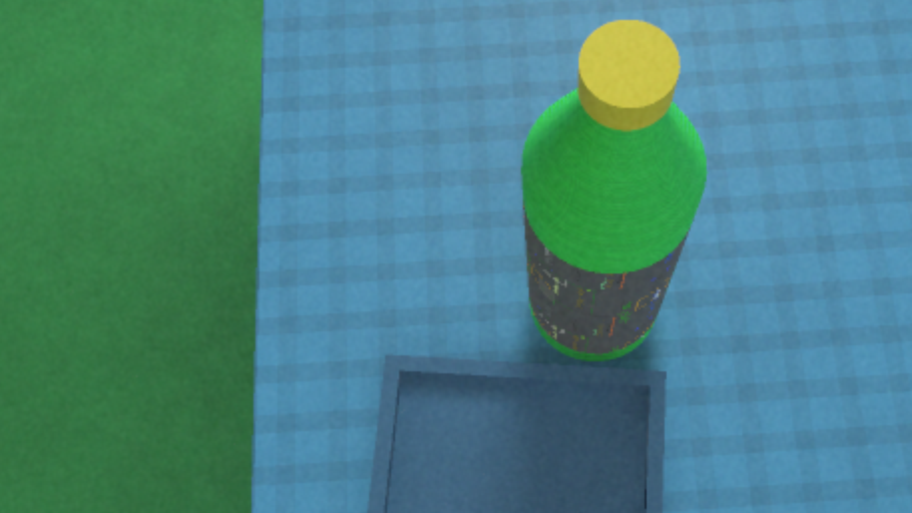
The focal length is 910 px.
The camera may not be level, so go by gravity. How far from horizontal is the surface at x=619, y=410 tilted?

0°.

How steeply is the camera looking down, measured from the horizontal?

68°.

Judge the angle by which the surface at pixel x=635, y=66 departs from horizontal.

0°.

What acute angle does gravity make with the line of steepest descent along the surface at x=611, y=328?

0°.

